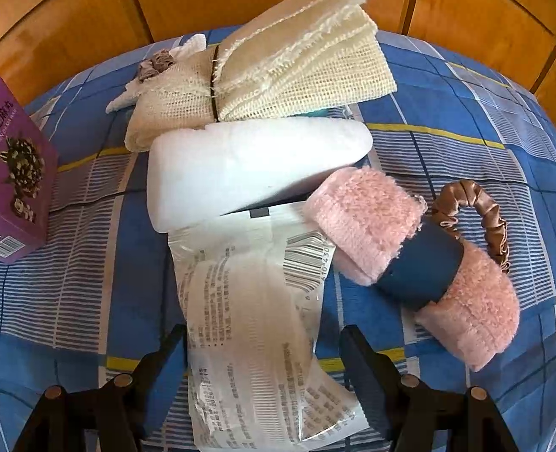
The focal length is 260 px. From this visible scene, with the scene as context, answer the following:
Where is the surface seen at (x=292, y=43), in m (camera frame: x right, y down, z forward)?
(0.005, -0.057, 0.066)

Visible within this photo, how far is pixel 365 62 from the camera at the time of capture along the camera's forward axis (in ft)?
0.250

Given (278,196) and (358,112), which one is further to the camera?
(358,112)

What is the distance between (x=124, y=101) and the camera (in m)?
0.192

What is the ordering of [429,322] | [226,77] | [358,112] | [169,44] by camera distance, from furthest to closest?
[169,44]
[358,112]
[429,322]
[226,77]

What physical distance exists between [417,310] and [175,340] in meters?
0.113

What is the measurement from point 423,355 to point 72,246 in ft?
0.761

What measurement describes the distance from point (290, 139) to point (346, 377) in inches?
4.44

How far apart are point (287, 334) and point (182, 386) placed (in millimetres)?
65

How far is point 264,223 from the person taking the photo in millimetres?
117

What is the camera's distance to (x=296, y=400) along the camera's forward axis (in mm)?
86

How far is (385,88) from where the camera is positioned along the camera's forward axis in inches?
3.27

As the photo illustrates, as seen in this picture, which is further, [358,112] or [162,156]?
[358,112]

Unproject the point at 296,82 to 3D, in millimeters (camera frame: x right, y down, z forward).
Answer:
(7, -49, 79)

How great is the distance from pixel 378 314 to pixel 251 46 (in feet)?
0.439

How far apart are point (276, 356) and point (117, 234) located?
124 millimetres

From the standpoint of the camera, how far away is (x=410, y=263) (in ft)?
0.341

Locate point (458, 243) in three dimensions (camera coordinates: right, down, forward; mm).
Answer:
(88, 6, 104)

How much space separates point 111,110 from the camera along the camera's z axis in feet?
0.646

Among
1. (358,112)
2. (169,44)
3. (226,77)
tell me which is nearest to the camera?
(226,77)

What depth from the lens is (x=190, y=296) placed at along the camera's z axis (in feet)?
0.354

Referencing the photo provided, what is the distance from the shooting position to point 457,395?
57mm

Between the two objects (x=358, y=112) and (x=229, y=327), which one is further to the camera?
(x=358, y=112)
